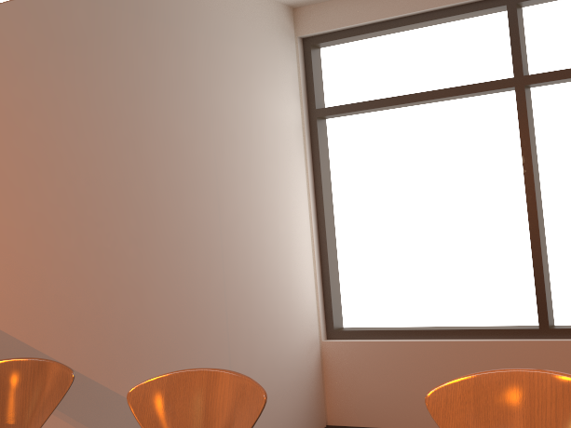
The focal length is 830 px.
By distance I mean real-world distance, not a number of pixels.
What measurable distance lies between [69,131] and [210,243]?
4.04ft

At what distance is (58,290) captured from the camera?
372 cm

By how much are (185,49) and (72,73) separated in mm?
979

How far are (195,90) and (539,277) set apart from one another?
244 cm

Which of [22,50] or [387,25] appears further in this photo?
[387,25]

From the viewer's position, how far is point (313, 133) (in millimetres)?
5995

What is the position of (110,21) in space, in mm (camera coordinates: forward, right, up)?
(4158, -891, 978)

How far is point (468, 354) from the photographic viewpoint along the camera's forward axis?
5385mm

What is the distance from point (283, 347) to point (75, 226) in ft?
6.65

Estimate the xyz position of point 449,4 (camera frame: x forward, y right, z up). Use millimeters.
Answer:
(5383, 1083, 1387)

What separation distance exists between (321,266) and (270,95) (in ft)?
4.30

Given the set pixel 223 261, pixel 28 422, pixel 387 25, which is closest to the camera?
pixel 28 422

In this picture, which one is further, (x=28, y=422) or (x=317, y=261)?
(x=317, y=261)

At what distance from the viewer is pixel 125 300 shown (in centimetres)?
411

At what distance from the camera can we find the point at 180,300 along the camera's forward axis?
4.50m

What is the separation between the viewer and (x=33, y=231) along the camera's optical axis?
11.9 feet

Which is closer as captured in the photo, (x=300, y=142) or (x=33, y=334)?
(x=33, y=334)

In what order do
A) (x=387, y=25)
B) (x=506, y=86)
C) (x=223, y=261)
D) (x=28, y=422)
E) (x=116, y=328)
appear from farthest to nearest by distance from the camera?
(x=387, y=25)
(x=506, y=86)
(x=223, y=261)
(x=116, y=328)
(x=28, y=422)

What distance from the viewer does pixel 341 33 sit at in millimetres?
5862

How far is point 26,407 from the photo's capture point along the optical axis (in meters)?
2.65

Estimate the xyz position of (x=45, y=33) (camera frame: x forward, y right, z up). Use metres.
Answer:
(3.76, -1.10, 0.83)

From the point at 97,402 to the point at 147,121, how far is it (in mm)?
1451

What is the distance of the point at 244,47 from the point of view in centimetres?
530
